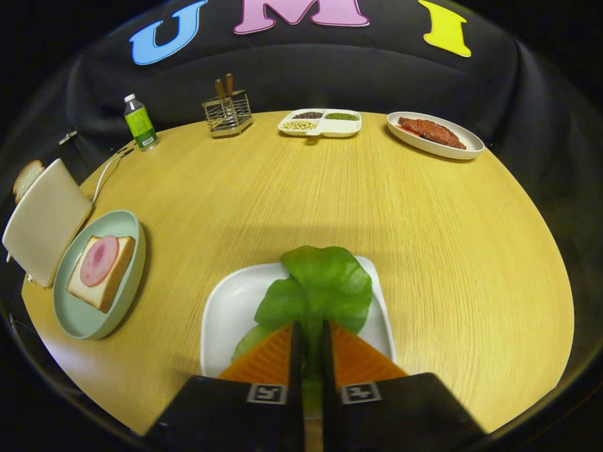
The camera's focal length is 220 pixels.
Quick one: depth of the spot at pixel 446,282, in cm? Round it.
roughly 17 centimeters
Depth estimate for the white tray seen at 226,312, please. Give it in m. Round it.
roughly 0.17 meters
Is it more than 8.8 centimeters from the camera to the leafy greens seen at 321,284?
yes
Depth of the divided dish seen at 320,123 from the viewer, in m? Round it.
roughly 0.39 meters
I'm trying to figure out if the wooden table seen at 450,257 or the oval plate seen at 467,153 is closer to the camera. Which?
the wooden table
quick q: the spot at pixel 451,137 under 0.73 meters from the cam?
yes
